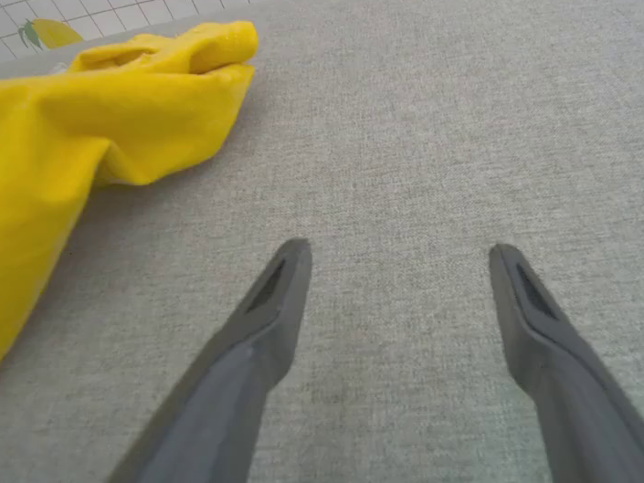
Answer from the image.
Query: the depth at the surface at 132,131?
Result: 5.8 inches
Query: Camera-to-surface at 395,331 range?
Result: 4.6 inches
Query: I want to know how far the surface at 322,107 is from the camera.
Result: 7.5 inches
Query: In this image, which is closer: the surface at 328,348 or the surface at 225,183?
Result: the surface at 328,348
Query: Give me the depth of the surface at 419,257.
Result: 5.1 inches
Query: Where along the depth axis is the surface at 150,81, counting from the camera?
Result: 5.7 inches
